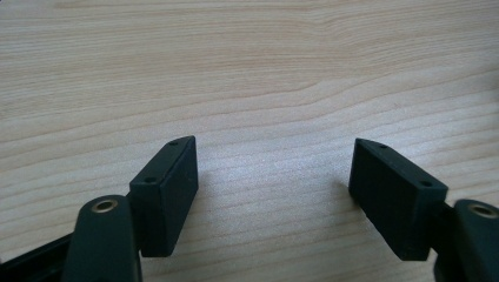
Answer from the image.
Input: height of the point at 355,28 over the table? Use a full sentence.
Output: The point at 355,28 is 0mm above the table.
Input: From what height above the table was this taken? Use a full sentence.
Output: The lens's height over the table is 107mm.
